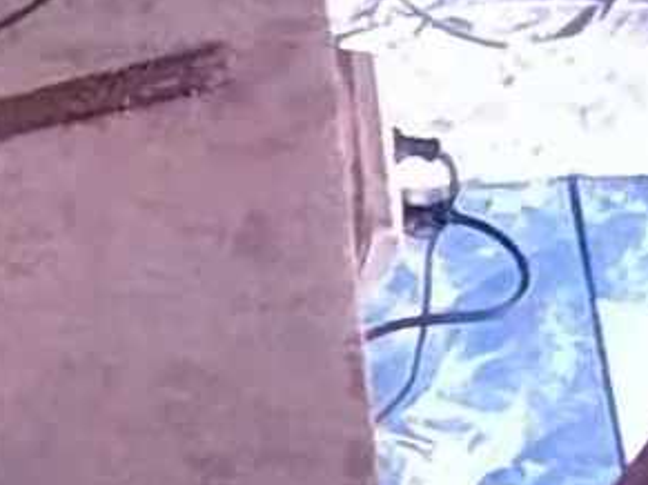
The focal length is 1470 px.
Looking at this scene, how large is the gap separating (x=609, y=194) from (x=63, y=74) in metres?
1.007

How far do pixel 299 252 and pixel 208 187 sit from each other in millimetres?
62

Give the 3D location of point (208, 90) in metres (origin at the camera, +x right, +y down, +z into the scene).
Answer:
(-0.065, -0.086, 0.836)

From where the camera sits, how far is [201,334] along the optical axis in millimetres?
771

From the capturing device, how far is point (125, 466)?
0.728m

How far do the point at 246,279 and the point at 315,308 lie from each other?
4.0cm

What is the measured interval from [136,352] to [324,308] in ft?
0.342

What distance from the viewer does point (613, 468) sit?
159.1cm

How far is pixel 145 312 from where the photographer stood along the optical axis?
2.534 feet

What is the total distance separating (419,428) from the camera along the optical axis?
157.3 centimetres

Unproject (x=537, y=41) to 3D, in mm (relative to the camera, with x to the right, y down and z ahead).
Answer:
(261, -247, 1890)

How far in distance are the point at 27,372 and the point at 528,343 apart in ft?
3.099

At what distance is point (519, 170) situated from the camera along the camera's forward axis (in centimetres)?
178.2

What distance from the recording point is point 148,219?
0.798 metres

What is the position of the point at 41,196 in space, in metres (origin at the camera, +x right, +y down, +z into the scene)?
(-0.153, -0.025, 0.791)

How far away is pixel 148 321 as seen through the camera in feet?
2.526

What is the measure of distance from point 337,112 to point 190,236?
11.7 centimetres

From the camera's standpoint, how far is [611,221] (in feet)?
5.612
